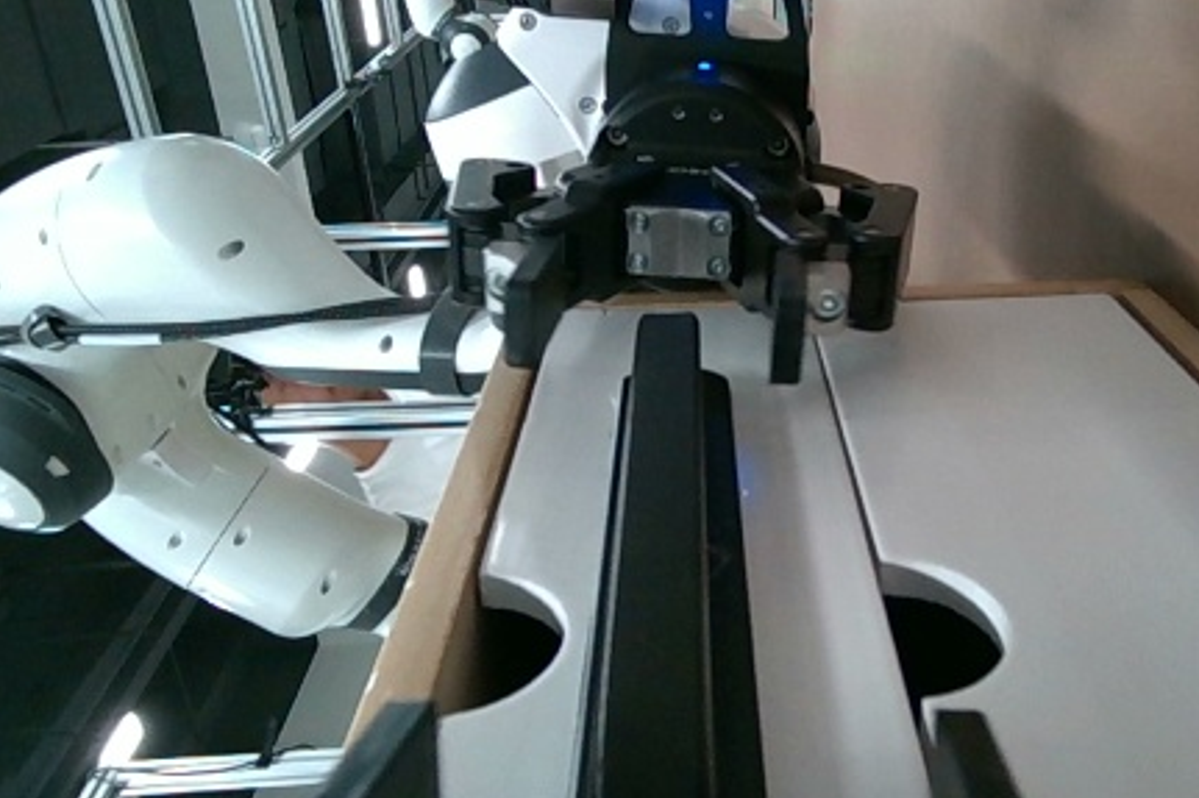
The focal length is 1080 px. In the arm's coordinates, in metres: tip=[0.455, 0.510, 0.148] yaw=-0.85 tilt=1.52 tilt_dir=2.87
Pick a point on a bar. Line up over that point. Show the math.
Bar: pixel (666, 632)
Going straight down, the gripper lands at: (794, 742)
Offset right in the image ≈ -0.009 m
Offset up in the image ≈ 0.019 m
Image right, in the arm's axes = (cos(yaw), sin(yaw)) = (cos(-0.85), sin(-0.85)) = (0.660, -0.751)
Image up, in the arm's axes = (-sin(yaw), cos(yaw)) = (0.751, 0.660)
Move = offset right × image right + offset up × image up = -0.009 × (0.660, -0.751) + 0.019 × (0.751, 0.660) = (0.008, 0.019) m
Goal = tip + move = (0.455, 0.510) + (0.008, 0.019) = (0.463, 0.529) m
Distance to move = √(0.008² + 0.019²) = 0.021 m
Lined up already (within 0.02 m)? 0.021 ≥ 0.02, so no
